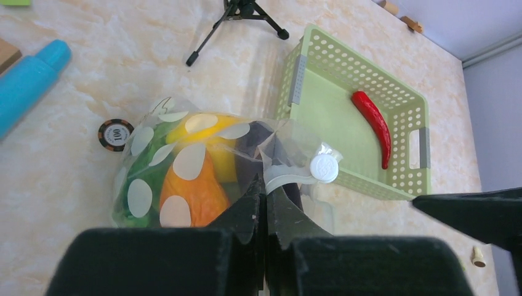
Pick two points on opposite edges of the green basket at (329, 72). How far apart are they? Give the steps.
True span: about 30.5 cm
Edge pixels: (283, 76), (429, 172)
Span in pixels = sqrt((429 - 283)^2 + (172 - 76)^2) = 175 px
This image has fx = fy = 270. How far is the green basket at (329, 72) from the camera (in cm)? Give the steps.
Distance = focal length * true span / span in pixels = 270 * 30.5 / 175 = 47.1 cm
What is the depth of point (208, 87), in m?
0.39
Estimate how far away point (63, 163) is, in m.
0.28
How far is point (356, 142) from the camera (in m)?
0.51
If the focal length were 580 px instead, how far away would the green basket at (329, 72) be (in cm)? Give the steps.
Distance = focal length * true span / span in pixels = 580 * 30.5 / 175 = 101.1 cm
